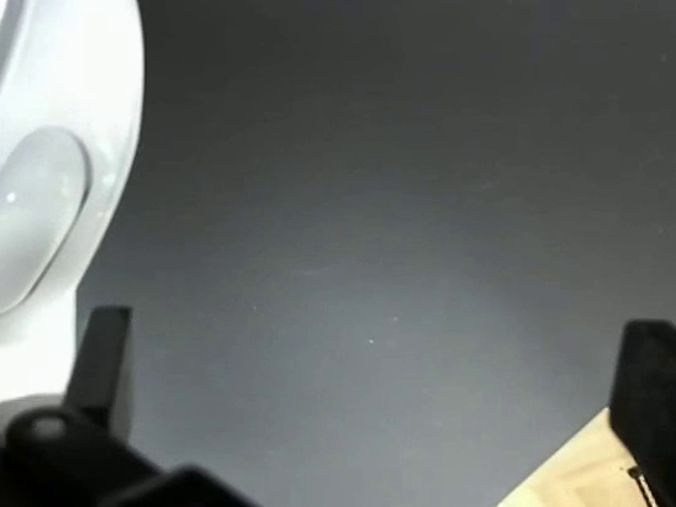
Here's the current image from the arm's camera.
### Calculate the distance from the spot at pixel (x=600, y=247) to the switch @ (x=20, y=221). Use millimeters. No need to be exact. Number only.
372

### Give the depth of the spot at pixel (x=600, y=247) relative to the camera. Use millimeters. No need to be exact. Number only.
488

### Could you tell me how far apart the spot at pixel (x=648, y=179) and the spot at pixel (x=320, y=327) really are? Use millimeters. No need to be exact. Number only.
176

